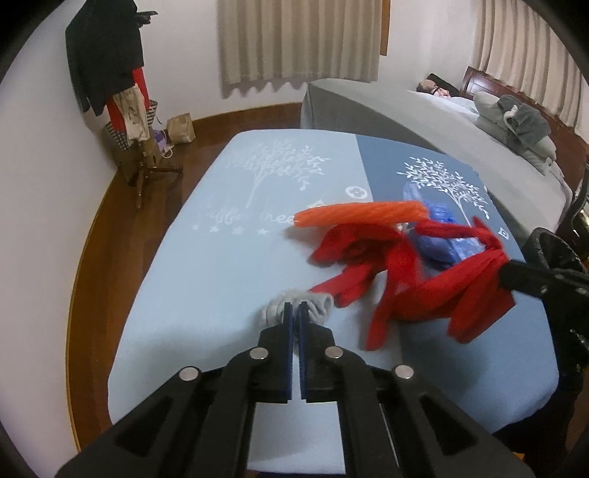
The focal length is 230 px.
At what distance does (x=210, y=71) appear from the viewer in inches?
53.78

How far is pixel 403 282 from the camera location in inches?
6.86

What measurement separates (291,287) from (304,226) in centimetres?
6.6

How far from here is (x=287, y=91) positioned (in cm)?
175.4

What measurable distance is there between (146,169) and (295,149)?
1241mm

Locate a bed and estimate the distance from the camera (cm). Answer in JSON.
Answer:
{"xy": [387, 110], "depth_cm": 88.1}

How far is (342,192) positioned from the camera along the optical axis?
1.044 feet

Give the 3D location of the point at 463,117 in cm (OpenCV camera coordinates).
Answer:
(136.4, -107.9, 119.5)

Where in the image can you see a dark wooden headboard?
[490, 79]

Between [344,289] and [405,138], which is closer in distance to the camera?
[344,289]

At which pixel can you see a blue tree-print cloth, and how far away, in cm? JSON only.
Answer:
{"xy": [221, 257], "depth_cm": 24.2}

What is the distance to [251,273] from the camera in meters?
0.231

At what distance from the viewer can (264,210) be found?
0.959 feet

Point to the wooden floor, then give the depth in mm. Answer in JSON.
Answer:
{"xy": [110, 221], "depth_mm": 963}

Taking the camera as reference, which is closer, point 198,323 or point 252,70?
point 198,323

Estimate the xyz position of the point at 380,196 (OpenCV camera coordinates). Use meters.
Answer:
(0.130, -0.081, 0.316)

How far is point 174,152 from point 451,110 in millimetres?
2319

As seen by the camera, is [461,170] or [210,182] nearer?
[210,182]

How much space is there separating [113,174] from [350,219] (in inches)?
64.61

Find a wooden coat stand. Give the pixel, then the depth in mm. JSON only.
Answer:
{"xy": [140, 179], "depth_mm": 1098}

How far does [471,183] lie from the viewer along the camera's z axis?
1.224ft

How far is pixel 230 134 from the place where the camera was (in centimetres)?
177.8
